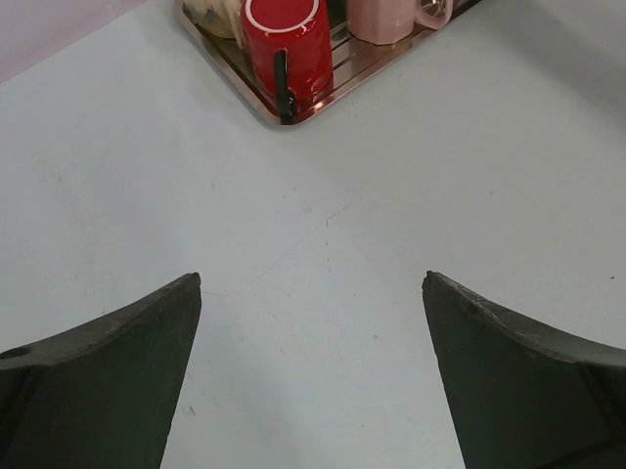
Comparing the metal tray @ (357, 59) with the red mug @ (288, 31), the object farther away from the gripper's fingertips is the metal tray.
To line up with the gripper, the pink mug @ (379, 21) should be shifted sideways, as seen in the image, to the left.
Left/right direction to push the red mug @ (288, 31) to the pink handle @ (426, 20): right.
